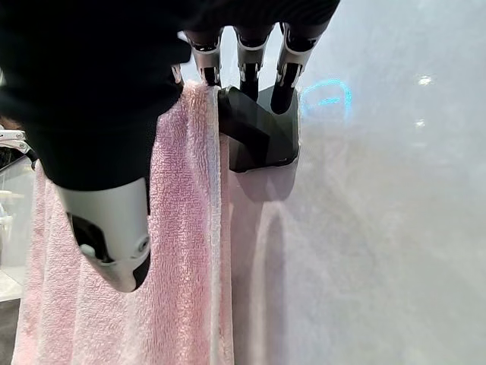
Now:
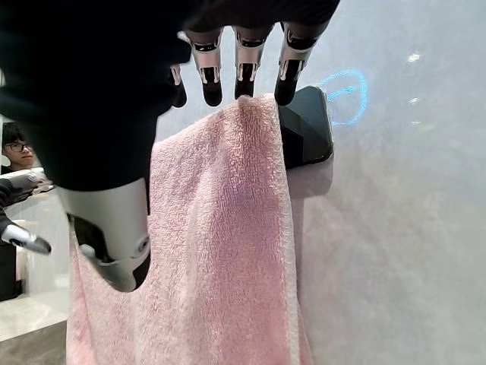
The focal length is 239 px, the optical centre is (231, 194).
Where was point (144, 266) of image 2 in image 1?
on the gripper
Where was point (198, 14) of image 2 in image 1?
on the gripper
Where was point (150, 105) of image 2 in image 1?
on the gripper
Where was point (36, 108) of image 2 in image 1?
on the gripper
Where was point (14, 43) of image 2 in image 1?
on the gripper
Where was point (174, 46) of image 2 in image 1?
on the gripper
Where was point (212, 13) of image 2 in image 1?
on the gripper
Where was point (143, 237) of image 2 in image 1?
on the gripper
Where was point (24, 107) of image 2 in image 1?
on the gripper
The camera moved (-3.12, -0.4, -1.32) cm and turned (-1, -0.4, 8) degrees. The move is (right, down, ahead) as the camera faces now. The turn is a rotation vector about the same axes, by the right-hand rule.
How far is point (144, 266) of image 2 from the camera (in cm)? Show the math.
In image 1: it moves with the camera, so can't triangulate
Depth ≈ 8.3 cm
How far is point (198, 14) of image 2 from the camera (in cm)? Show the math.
In image 1: it moves with the camera, so can't triangulate
Depth ≈ 5.6 cm
